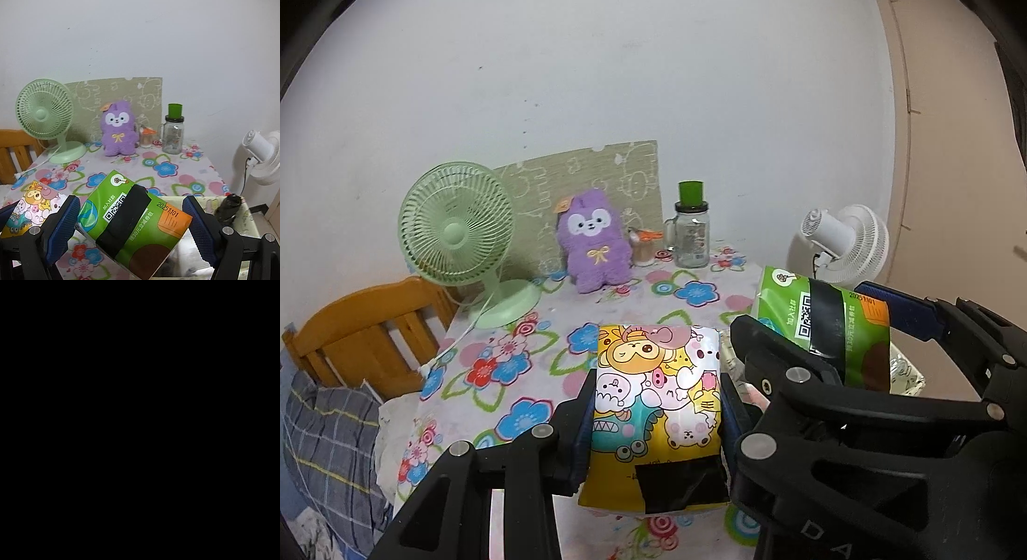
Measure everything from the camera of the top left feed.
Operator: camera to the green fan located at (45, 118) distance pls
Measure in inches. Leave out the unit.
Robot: 17.4
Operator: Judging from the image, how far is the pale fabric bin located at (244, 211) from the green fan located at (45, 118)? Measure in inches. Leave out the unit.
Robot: 22.5
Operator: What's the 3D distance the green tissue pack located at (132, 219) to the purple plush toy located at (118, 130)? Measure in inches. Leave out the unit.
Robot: 20.0
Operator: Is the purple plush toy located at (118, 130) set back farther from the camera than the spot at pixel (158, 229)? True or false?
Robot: true
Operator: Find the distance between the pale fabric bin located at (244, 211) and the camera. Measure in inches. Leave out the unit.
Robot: 8.6
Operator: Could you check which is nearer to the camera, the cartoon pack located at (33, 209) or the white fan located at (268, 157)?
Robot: cartoon pack
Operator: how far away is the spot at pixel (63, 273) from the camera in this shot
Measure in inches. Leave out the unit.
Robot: 7.6
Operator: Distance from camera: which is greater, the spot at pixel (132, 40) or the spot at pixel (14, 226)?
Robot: spot at pixel (132, 40)
